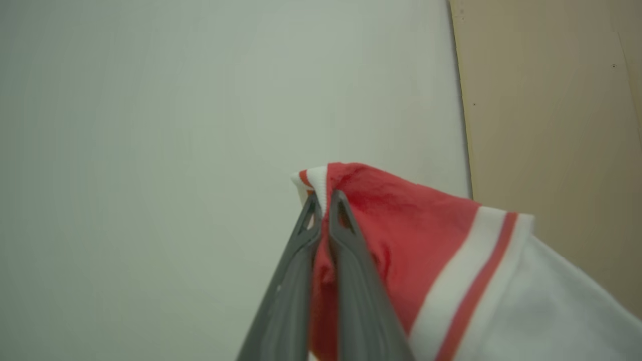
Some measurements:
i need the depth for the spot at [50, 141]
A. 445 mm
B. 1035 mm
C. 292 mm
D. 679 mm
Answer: C. 292 mm
